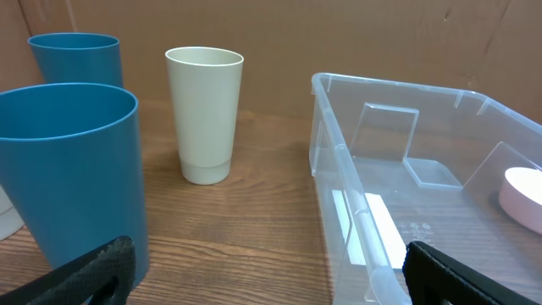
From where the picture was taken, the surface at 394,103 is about 0.421 m away.
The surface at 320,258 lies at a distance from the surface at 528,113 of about 0.613 m.
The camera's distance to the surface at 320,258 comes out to 0.295 m.
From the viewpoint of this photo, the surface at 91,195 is 0.171 m away.
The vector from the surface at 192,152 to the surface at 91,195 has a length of 0.182 m.
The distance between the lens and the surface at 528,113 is 0.588 m.
